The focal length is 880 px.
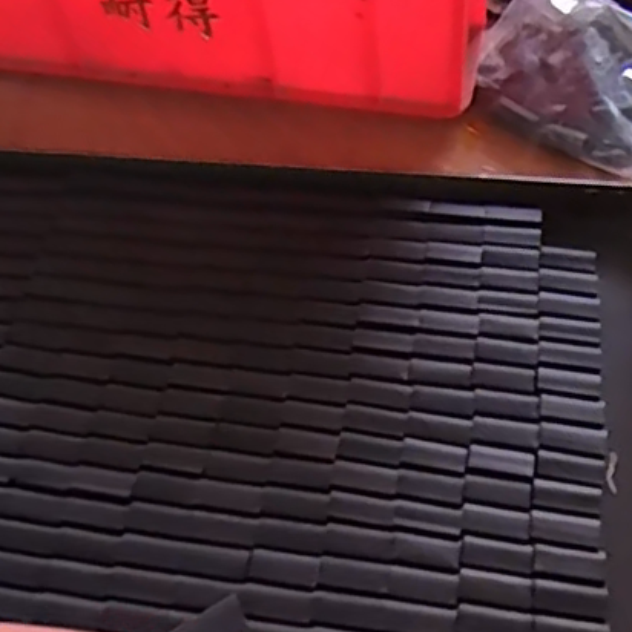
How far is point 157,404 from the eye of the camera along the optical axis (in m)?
0.46

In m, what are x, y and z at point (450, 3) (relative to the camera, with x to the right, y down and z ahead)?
(0.076, -0.175, 0.477)

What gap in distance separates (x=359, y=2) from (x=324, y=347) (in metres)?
0.20

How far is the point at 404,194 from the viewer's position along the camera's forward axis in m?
0.52

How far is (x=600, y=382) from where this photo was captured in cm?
44.4

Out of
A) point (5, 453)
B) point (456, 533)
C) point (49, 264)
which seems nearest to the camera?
point (456, 533)

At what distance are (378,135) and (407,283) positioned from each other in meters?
0.13

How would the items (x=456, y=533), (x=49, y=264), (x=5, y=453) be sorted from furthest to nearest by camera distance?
(x=49, y=264), (x=5, y=453), (x=456, y=533)

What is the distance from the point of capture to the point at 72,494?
1.449ft

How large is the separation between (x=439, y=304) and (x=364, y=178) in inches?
3.77

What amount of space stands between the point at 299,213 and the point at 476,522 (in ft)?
0.66

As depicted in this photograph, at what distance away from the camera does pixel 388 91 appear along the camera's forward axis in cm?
55.3

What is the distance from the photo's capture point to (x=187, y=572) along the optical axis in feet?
1.39

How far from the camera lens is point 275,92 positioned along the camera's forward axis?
1.861 feet

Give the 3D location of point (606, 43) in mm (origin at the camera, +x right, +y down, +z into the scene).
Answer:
(187, -175, 543)

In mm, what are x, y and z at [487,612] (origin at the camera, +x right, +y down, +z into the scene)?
(76, 129, 398)

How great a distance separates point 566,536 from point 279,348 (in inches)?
6.70

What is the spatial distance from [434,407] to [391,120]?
208 mm

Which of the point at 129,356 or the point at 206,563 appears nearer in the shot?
the point at 206,563

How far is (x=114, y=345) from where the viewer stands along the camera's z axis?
48.5cm

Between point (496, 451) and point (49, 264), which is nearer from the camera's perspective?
point (496, 451)

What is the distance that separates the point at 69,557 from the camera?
16.89 inches

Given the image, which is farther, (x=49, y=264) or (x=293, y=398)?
(x=49, y=264)
